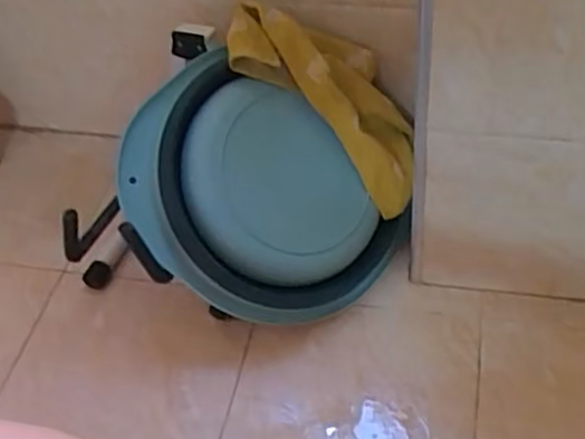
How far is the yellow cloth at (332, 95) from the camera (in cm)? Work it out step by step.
Opposite edges: (231, 15), (411, 192)
Actual size: about 32.7 cm
Size in pixels = sqrt((411 - 231)^2 + (192 - 15)^2) = 252 px
Focal length: about 700 px
Depth = focal length * actual size / size in pixels = 700 * 32.7 / 252 = 90.8 cm
